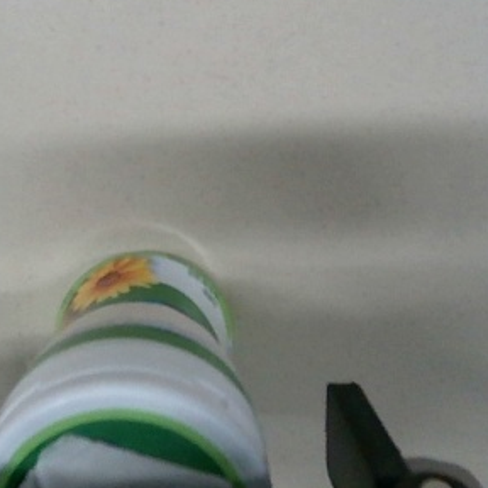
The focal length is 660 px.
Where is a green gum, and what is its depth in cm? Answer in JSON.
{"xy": [129, 453], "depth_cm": 11.1}
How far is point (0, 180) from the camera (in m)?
0.189
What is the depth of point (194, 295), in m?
0.175
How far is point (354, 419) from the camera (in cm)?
12.3
